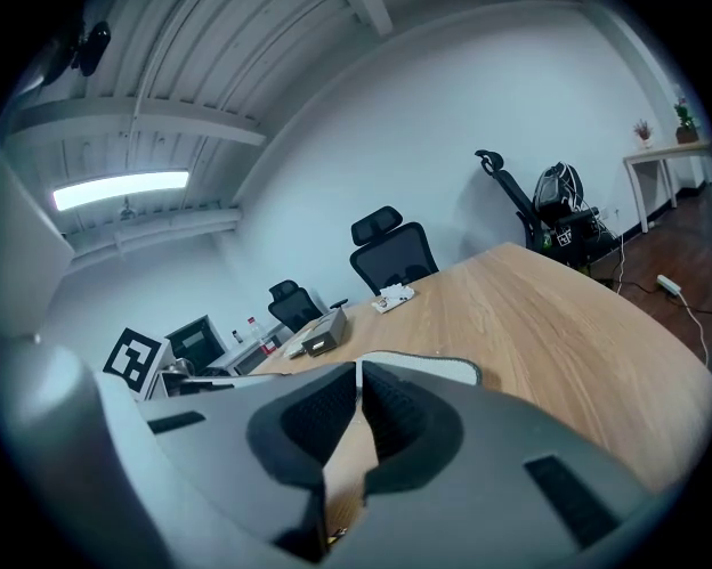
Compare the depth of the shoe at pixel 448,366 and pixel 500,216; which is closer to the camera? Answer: The shoe at pixel 448,366.
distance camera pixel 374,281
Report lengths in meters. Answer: 1.111 m.
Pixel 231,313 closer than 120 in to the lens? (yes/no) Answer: Yes.
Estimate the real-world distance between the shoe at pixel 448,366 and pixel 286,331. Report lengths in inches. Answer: 97.7 in.
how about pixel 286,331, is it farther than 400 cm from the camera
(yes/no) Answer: No.
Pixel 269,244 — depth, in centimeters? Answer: 212.4 cm.
